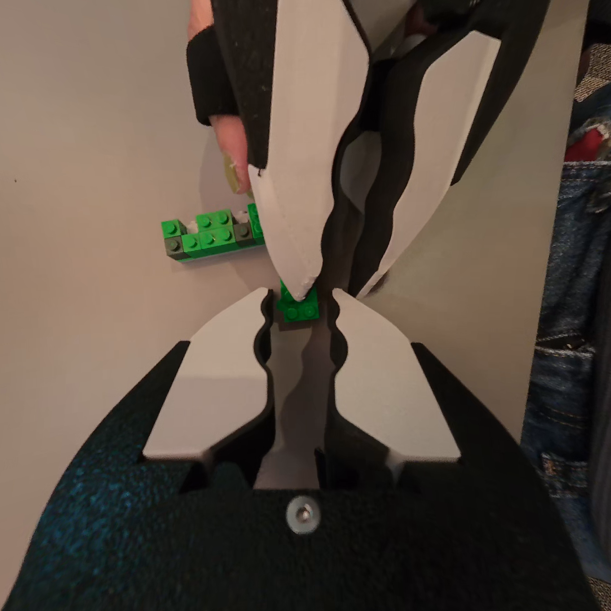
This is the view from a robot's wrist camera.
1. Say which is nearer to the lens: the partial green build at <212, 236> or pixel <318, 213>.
The closer one is pixel <318, 213>.
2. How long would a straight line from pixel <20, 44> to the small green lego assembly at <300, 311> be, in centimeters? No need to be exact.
21 centimeters
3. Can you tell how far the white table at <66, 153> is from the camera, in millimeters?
It's about 151 millimeters away.
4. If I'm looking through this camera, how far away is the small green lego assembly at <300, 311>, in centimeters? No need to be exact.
14 centimeters, roughly.
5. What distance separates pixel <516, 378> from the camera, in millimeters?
Approximately 147 millimeters.
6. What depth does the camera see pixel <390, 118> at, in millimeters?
Approximately 99 millimeters.
